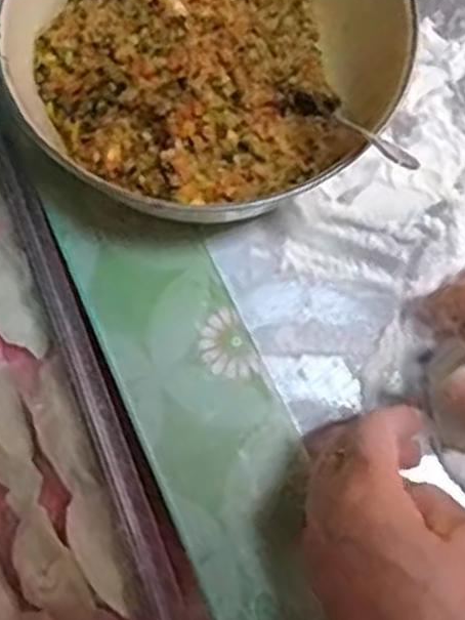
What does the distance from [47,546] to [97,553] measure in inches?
1.01

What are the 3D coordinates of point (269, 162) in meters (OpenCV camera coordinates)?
(0.019, -0.074, 0.399)

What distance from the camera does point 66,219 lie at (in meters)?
0.446

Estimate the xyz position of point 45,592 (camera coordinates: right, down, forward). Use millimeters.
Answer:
(-92, 139, 402)

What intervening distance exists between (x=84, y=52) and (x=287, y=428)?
22.0 centimetres

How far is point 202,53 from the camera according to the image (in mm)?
413

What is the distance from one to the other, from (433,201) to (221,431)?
175 mm

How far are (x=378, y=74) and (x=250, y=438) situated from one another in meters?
0.198

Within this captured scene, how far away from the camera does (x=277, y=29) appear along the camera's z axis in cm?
45.1

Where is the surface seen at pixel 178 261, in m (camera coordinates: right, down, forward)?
(-0.030, -0.027, 0.442)

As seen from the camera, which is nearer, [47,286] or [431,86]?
[47,286]

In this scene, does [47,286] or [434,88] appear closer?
[47,286]

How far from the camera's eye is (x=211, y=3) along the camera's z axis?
0.419 meters

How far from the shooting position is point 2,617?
1.304 ft

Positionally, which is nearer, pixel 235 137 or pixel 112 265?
pixel 235 137

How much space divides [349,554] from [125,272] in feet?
0.634

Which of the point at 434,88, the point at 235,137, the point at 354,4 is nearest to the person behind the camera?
the point at 235,137

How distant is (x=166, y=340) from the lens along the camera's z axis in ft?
1.409

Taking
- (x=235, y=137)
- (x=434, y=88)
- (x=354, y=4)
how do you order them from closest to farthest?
1. (x=235, y=137)
2. (x=354, y=4)
3. (x=434, y=88)

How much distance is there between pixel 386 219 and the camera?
453 mm

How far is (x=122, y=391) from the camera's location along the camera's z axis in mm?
421

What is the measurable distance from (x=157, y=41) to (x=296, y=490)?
0.240 m

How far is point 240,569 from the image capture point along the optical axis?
396 mm
